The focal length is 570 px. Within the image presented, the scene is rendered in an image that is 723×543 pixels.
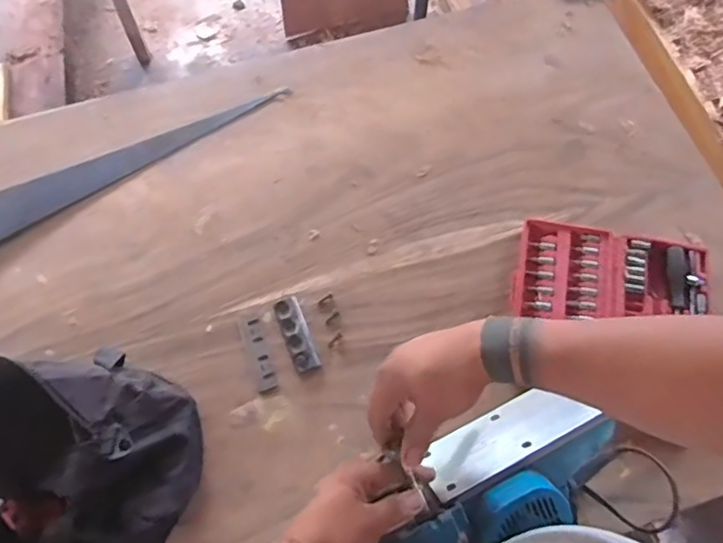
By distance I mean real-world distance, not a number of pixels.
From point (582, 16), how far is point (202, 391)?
2.874 feet

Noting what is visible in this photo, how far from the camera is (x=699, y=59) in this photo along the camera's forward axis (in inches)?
54.30

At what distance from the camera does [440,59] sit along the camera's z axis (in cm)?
96.7

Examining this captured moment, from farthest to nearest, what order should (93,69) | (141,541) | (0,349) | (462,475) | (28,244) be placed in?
(93,69) → (28,244) → (0,349) → (141,541) → (462,475)

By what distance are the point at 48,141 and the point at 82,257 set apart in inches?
8.06

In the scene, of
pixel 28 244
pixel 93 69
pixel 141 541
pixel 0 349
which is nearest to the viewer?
pixel 141 541

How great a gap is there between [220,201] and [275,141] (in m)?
0.129

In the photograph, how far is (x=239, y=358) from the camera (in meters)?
0.777

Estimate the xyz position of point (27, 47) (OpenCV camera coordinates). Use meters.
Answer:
(-0.994, -0.667, 1.687)

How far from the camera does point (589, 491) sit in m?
0.708

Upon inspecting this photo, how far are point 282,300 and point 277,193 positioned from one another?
172mm

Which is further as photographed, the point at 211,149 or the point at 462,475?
the point at 211,149

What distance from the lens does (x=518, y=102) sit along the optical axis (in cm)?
92.5

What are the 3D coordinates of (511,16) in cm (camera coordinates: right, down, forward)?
(26.0, -44.2, 98.3)

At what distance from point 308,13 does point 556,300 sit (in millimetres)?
1566

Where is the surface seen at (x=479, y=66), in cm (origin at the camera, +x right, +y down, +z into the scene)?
(19.9, -34.4, 95.2)

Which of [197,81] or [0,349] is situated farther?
[197,81]

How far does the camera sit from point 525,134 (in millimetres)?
911

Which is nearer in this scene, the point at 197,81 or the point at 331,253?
the point at 331,253

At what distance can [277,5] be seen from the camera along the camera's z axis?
200.9 centimetres

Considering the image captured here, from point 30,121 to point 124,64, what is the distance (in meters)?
1.106

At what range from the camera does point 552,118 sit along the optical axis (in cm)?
91.6

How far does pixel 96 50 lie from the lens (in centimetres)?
193.3
